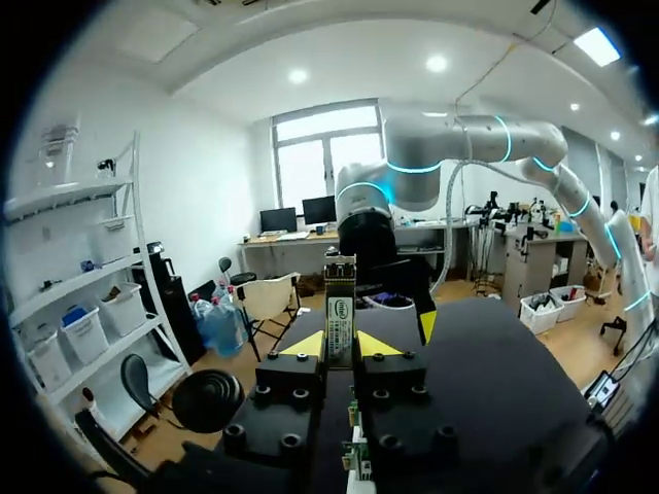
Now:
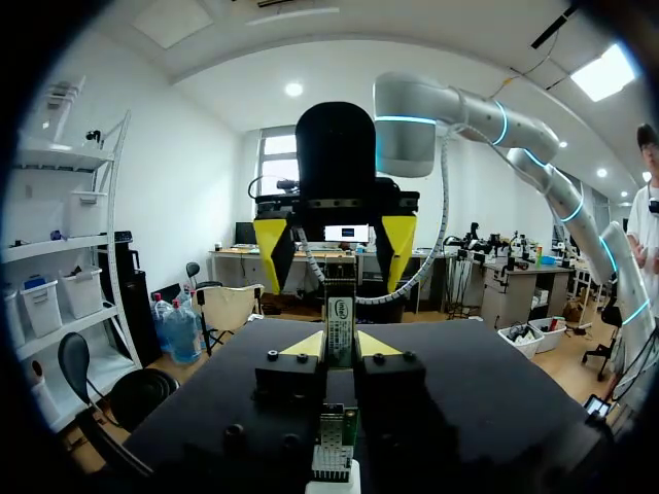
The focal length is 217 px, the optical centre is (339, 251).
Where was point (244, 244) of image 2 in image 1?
[271, 231]
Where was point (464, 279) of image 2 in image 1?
[487, 247]
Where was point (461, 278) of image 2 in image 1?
[484, 246]
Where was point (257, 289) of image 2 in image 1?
[294, 278]
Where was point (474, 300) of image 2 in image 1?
[498, 267]
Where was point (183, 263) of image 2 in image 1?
[215, 260]
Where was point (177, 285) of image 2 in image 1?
[212, 282]
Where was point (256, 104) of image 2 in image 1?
[261, 96]
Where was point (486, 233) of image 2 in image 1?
[505, 201]
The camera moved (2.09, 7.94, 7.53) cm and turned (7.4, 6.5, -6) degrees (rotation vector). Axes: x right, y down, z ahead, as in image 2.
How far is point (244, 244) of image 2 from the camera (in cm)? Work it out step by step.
In image 1: (271, 231)
Lens distortion: too large to triangulate
Depth ~ 302.6 cm
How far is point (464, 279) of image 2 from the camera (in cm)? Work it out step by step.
In image 1: (487, 247)
Lens distortion: too large to triangulate
Depth ~ 216.9 cm
